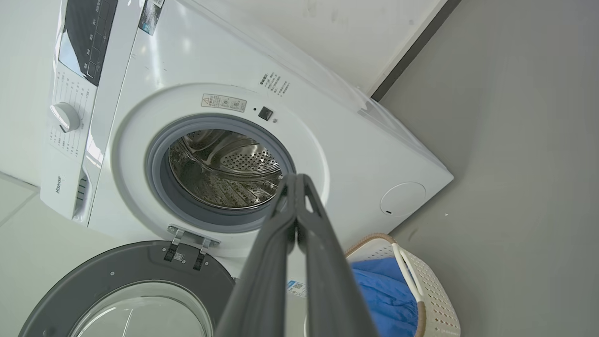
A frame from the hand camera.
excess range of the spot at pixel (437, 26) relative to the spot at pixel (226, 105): 466mm
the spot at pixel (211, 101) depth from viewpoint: 451mm
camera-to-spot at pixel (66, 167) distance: 498mm
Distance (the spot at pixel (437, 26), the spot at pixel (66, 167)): 1236mm
